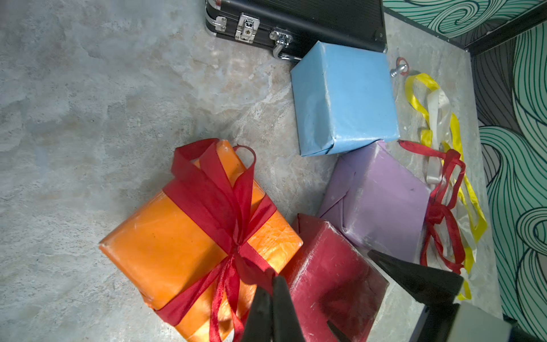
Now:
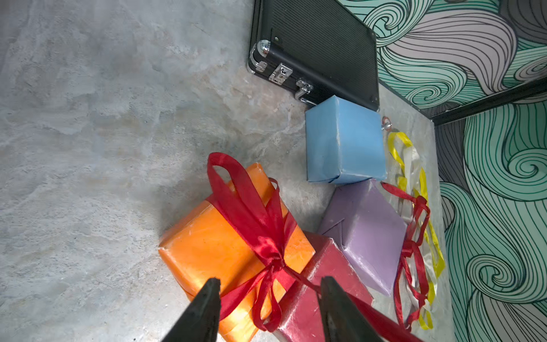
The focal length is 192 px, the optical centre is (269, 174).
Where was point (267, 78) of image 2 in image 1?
[234, 37]
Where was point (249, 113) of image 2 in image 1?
[218, 87]
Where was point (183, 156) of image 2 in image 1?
[143, 153]
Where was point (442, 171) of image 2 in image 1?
[482, 113]
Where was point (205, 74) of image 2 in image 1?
[156, 49]
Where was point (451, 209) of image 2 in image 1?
[495, 158]
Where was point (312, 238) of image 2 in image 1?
[307, 223]
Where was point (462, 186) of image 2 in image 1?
[510, 127]
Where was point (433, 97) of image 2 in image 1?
[468, 18]
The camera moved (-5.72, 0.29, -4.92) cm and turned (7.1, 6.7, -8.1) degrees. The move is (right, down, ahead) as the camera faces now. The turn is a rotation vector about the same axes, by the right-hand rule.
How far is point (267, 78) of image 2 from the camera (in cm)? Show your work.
In image 1: (234, 37)
Lens distortion: small, but non-square pixels can throw off triangulation
Depth by eye ~ 34.8 cm
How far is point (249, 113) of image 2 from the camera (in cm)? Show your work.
In image 1: (218, 87)
Lens distortion: small, but non-square pixels can throw off triangulation
Depth by eye ~ 33.1 cm
